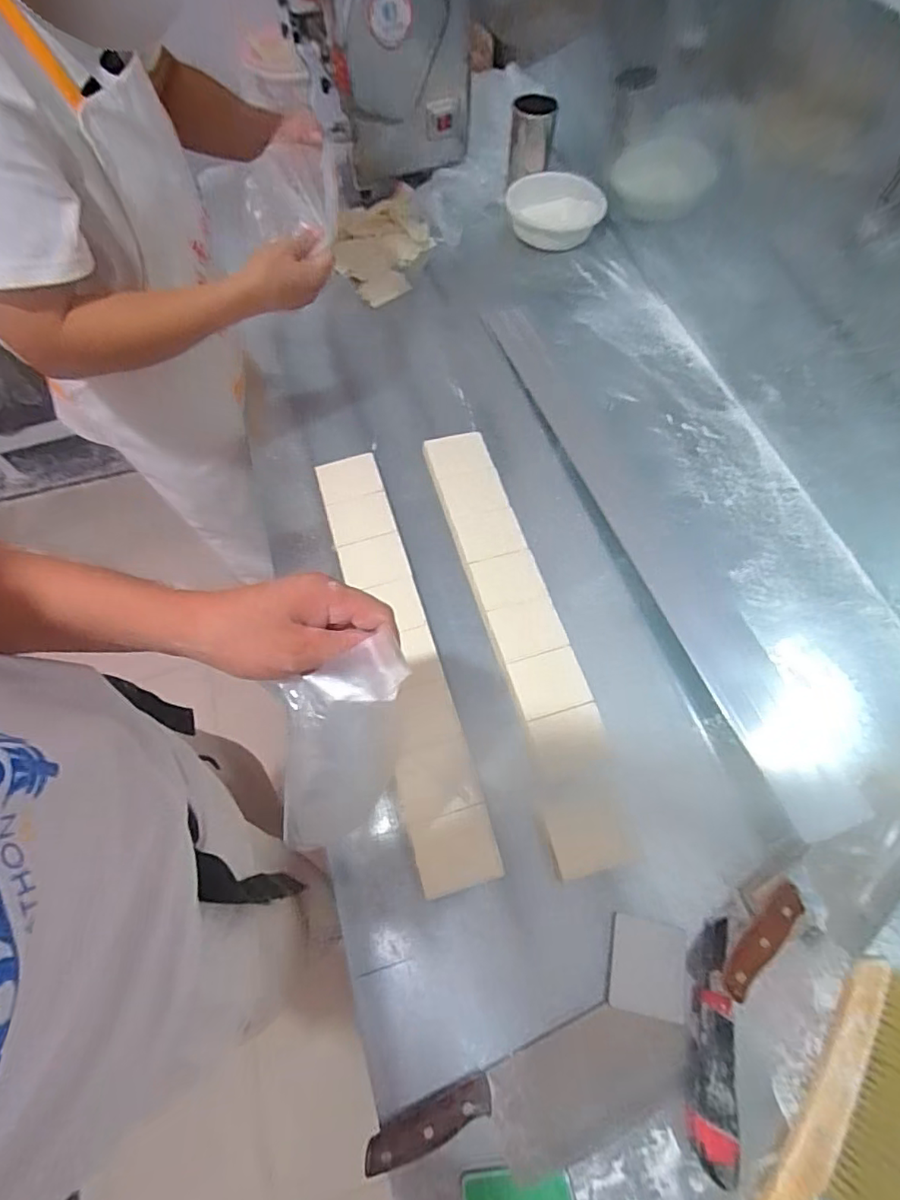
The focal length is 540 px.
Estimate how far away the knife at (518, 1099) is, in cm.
50.2
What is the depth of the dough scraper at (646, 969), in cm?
55.7
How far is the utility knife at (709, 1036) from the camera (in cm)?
52.8
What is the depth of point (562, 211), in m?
1.058
